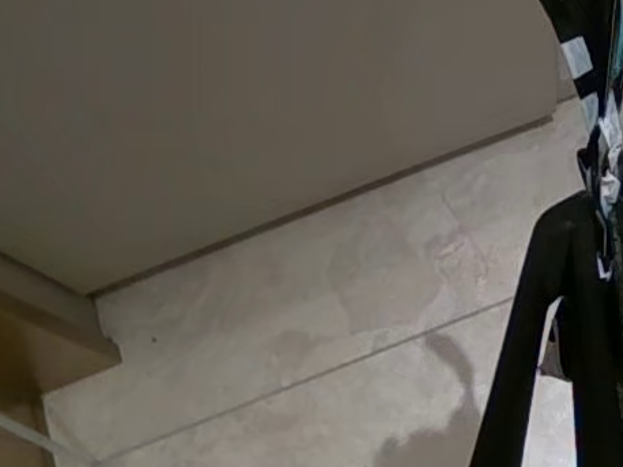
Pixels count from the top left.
Question: Taking the spot at <166, 164> as the reference, how far behind it is the spot at <201, 418> in depth? Tell me briefly.
Answer: Just about 94 millimeters.

Question: Taking the spot at <278, 91> as the reference, how far behind it is the spot at <147, 238> in depth? Tell me briefly.
Answer: Just about 118 millimeters.

Question: Taking the spot at <60, 26> as the reference, how far behind it is the spot at <92, 459> in depth? Tell me briefly.
Answer: Just about 236 millimeters.

Question: Check: the spot at <112, 52> nearer than 600 millimeters to camera? Write 1 for yes and 0 for no.
Answer: 1

Question: Distance of the spot at <278, 91> relative to the spot at <92, 459>? Answer in a sentence.
Answer: It's about 325 millimeters.

Question: Estimate, in the real 3D scene, the distance from the spot at <60, 26> to the spot at <201, 418>. Tell me briefly.
Answer: About 330 millimeters, straight-line.

